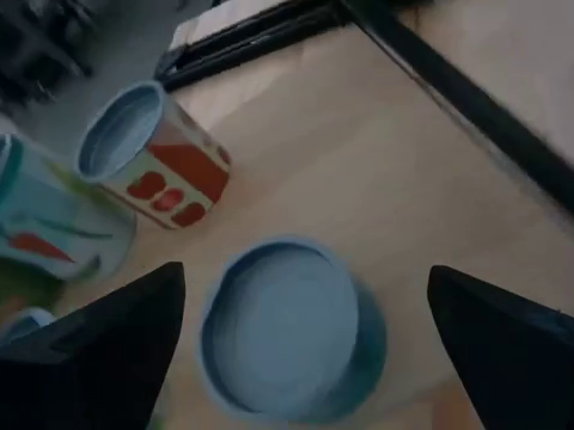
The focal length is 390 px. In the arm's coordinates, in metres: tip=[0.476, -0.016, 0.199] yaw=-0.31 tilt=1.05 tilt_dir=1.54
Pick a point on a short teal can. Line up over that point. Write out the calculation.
Short teal can: pixel (291, 329)
Spot straight below the gripper: (346, 316)
Error right in the image: about -0.021 m
Error up in the image: about 0.000 m
Image right, in the arm's axes = (cos(yaw), sin(yaw)) = (cos(-0.31), sin(-0.31)) = (0.952, -0.305)
Image up, in the arm's axes = (-sin(yaw), cos(yaw)) = (0.305, 0.952)
Move = error right * image right + error up * image up = -0.021 * (0.952, -0.305) + 0.000 * (0.305, 0.952) = (-0.020, 0.006) m
Goal = tip + move = (0.476, -0.016) + (-0.020, 0.006) = (0.456, -0.010) m
Distance to move = sqrt((-0.020)^2 + 0.006^2) = 0.021 m
Already lined up (within 0.02 m)? 0.021 >= 0.02, so no
